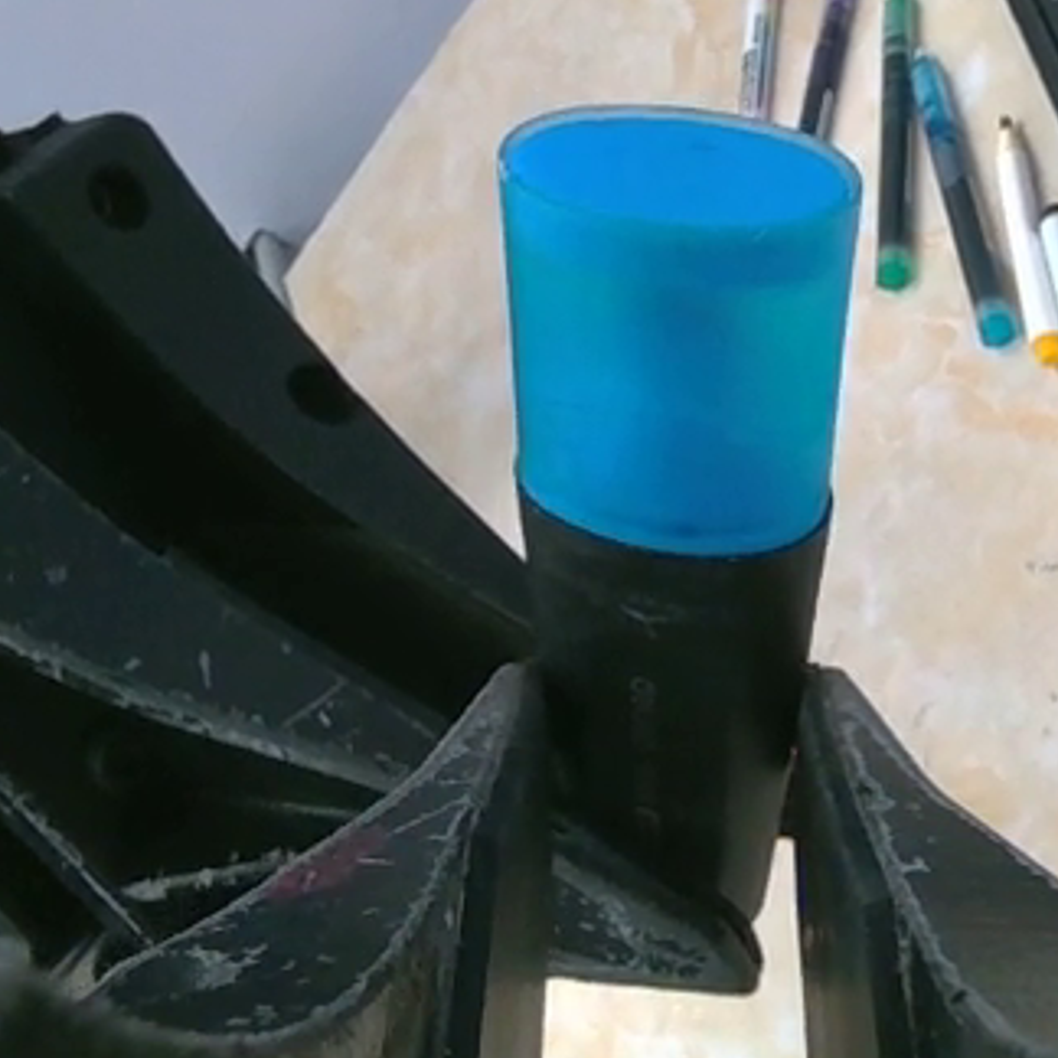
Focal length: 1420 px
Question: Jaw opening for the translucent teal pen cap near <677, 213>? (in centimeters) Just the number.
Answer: 2.7

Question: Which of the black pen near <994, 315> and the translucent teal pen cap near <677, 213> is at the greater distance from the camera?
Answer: black pen

